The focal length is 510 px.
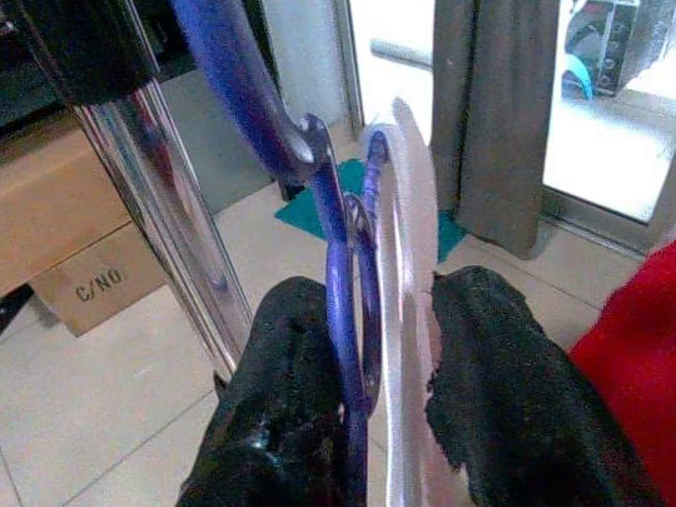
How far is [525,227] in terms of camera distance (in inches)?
40.36

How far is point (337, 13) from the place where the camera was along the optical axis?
4.468 ft

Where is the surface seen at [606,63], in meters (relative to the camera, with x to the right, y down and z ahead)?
(0.495, -0.351, 0.919)

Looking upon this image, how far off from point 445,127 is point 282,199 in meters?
0.60

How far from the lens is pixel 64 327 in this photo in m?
1.26

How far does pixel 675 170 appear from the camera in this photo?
912mm

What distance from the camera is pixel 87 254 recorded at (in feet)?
3.76

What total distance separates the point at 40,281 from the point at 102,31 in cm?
116.8

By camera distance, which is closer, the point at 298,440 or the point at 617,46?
the point at 298,440

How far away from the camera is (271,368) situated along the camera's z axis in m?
0.07

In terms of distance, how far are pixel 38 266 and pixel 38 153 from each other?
23.6cm

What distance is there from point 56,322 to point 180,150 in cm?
133.2

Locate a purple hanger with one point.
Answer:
[347,286]

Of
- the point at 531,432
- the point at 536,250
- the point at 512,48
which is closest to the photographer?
the point at 531,432

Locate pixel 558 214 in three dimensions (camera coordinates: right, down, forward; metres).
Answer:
(0.528, -0.093, 1.196)

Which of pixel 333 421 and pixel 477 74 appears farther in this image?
pixel 477 74

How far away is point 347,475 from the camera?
0.07 meters

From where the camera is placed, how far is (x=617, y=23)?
864mm
